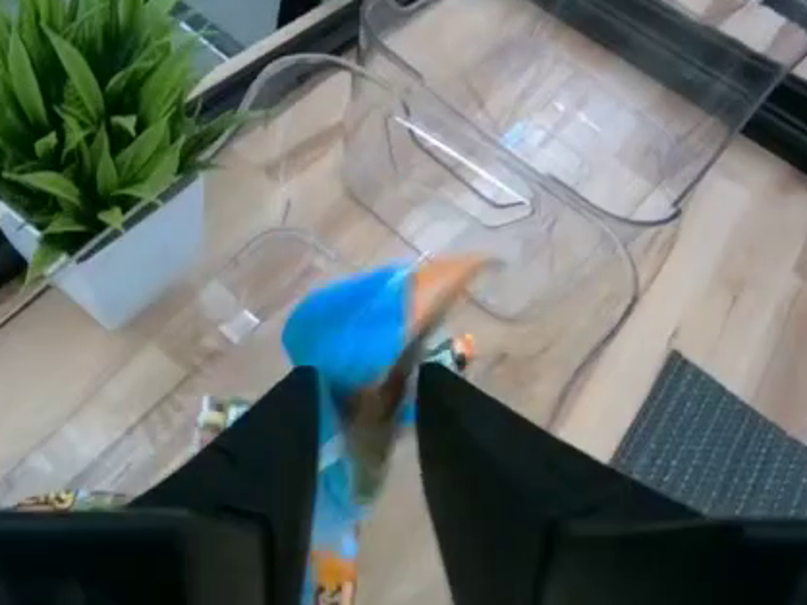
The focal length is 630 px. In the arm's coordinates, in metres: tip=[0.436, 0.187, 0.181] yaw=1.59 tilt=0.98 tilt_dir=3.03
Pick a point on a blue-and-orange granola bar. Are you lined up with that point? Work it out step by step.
Blue-and-orange granola bar: at (365, 335)
Spot straight below the gripper: (258, 586)
Gap right in the picture ≈ -0.001 m
Gap up in the picture ≈ 0.012 m
Picture right, in the arm's axes = (cos(yaw), sin(yaw)) = (cos(1.59), sin(1.59)) = (-0.019, 1.000)
Picture up, in the arm's axes = (-sin(yaw), cos(yaw)) = (-1.000, -0.019)
Move = gap right × picture right + gap up × picture up = -0.001 × (-0.019, 1.000) + 0.012 × (-1.000, -0.019) = (-0.012, -0.001) m
Target = tip + move = (0.436, 0.187) + (-0.012, -0.001) = (0.424, 0.186) m
Distance to move = √((-0.012)² + (-0.001)²) = 0.012 m
Lined up (within 0.02 m)? 0.012 < 0.02, so yes
